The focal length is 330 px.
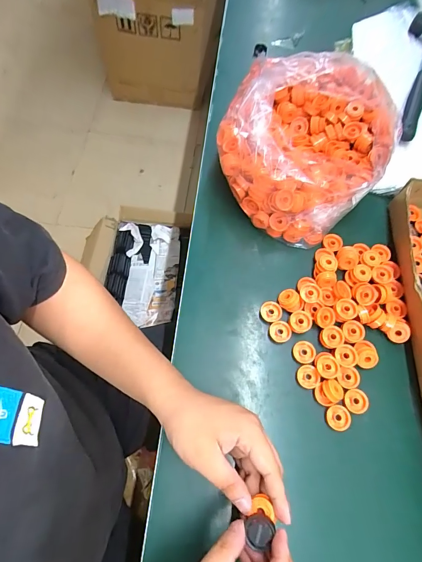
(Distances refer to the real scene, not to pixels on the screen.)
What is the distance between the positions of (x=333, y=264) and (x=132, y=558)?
53.0 cm

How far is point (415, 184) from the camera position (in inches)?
17.20

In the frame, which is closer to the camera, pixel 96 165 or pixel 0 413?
pixel 0 413

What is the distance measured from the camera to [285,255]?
0.45 meters

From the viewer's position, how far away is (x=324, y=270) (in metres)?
0.42

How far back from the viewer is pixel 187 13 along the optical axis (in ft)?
4.01

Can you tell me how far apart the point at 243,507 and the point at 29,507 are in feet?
0.56

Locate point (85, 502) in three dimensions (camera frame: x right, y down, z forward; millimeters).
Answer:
(-128, 227, 337)

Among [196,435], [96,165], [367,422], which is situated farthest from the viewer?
[96,165]

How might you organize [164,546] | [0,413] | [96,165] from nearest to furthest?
[0,413] → [164,546] → [96,165]

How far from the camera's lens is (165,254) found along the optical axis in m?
1.11

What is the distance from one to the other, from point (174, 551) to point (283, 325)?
262 mm

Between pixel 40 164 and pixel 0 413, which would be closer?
pixel 0 413

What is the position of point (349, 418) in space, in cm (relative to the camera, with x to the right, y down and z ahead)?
(15.3, 15.2, 36.3)

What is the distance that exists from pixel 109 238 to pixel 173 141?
2.091 ft

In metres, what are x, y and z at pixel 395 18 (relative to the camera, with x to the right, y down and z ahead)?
(0.326, -0.465, 0.583)

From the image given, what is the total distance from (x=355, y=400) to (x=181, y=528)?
0.765 ft

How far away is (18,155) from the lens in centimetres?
157.1

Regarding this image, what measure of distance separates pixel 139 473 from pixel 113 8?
164.4 centimetres

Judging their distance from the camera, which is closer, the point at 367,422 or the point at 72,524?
the point at 72,524

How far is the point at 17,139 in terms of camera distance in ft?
5.09

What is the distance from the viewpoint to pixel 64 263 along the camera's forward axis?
364mm

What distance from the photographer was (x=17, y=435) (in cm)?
24.3
